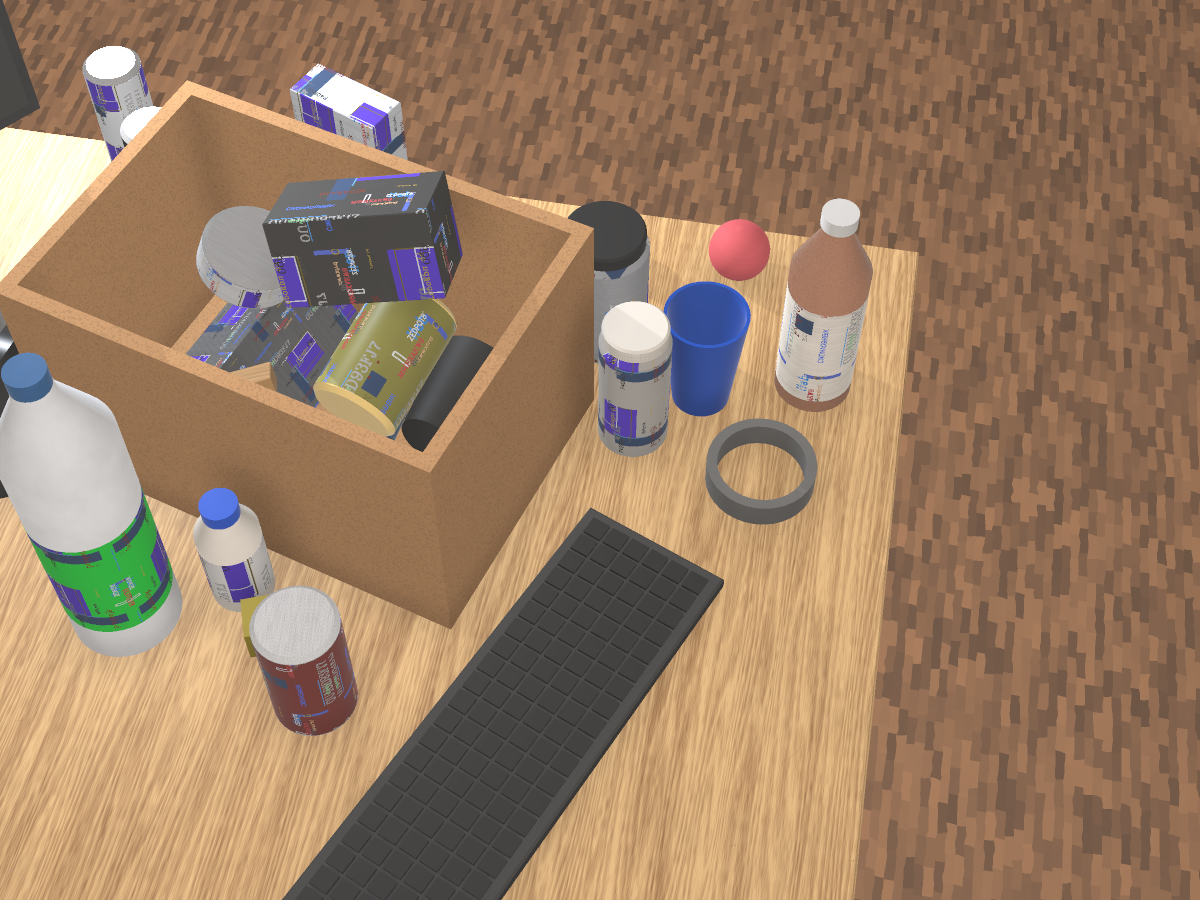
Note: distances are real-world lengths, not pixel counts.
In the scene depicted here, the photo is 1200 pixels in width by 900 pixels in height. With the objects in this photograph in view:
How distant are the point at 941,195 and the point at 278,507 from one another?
6.178 feet

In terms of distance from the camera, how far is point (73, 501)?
3.875 ft

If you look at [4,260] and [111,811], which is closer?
[111,811]

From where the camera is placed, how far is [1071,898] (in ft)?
7.269

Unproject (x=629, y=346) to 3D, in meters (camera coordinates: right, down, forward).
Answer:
(0.023, -0.082, 1.356)

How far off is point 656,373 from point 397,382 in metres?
0.209

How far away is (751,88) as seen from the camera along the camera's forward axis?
10.208 ft

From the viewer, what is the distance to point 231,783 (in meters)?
1.291

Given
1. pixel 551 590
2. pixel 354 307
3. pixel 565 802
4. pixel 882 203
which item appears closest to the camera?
pixel 565 802

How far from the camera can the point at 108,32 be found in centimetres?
319.4

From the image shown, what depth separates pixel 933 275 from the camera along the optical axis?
9.340 ft

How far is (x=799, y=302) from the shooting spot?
1399 mm

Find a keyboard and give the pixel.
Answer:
(518, 725)

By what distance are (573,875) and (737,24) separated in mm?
2277

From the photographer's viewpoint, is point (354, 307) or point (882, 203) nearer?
point (354, 307)

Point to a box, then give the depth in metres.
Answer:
[364, 240], 1.298 metres

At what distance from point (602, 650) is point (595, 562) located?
8.2cm

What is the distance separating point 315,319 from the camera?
4.770 feet

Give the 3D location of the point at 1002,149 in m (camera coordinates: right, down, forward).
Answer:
(0.715, -0.534, 3.022)
